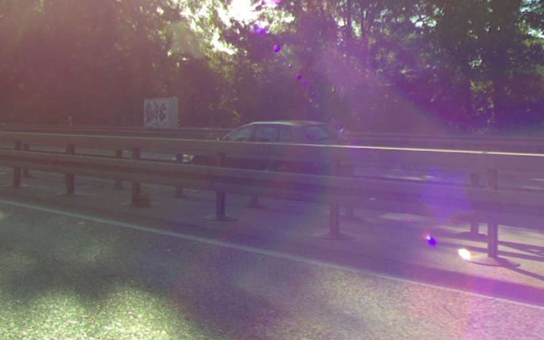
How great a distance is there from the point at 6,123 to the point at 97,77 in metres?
16.0

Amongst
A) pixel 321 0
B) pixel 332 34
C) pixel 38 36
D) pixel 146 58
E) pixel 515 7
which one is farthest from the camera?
pixel 38 36

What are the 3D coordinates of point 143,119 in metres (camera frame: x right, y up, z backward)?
(-7.21, 2.78, -37.76)

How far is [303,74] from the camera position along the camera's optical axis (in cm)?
2971

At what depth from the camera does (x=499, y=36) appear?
24.9 metres

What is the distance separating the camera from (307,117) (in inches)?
1156

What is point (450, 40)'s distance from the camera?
21.6 m

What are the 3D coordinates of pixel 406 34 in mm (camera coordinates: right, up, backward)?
(5977, 5808, -28662)

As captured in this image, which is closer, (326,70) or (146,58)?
(326,70)

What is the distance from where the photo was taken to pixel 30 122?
1729 inches

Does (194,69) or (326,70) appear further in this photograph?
(194,69)

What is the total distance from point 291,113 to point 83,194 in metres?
17.7

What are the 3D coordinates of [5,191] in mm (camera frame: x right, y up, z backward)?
(-5014, -368, -13030)

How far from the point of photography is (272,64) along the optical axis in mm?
32056

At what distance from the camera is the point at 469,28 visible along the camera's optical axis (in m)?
23.6

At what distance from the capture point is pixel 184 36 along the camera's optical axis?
38.5 m

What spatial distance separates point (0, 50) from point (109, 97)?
49.4ft

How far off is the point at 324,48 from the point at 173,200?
606 inches

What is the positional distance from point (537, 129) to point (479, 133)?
220 cm

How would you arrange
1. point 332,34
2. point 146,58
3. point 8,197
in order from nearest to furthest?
point 8,197
point 332,34
point 146,58

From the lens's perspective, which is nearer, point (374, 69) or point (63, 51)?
point (374, 69)

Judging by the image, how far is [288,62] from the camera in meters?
27.4

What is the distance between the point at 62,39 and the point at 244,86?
53.4 ft
